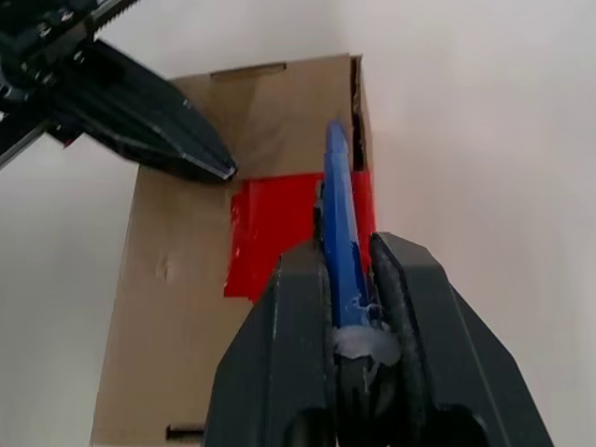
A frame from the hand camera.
Q1. Tell which is farther away: the point at column 190, row 351 or the point at column 370, row 310.
A1. the point at column 190, row 351

Q2. is the point at column 351, row 279 more distant from the lens than the point at column 127, row 362
Write 1 for yes and 0 for no.
A2. 0

Q3. Tell me the distance from the camera to the point at column 298, row 334.
A3. 6.4 centimetres

